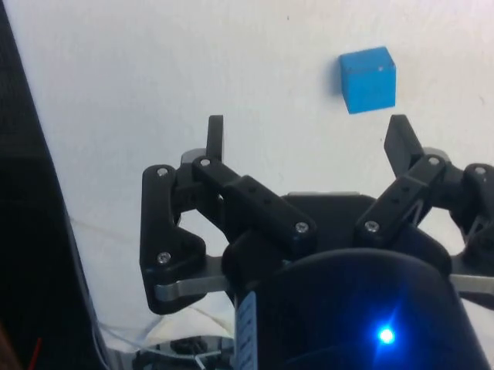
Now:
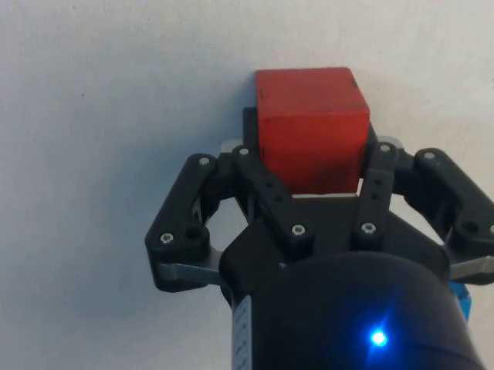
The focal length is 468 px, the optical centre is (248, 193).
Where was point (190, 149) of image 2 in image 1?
out of view
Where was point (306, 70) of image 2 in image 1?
out of view
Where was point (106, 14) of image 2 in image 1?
out of view
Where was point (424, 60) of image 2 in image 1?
out of view
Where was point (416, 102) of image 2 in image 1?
out of view
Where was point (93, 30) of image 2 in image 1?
out of view
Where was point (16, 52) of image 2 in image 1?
out of view
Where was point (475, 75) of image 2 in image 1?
out of view
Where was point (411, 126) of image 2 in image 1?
out of view
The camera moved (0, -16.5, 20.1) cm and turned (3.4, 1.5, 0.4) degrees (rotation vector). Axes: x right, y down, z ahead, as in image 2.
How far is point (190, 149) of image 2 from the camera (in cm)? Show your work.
Same point in image 1: out of view, so can't triangulate
Depth ≈ 27.4 cm
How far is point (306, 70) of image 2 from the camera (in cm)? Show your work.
Same point in image 1: out of view, so can't triangulate
Depth ≈ 24.1 cm
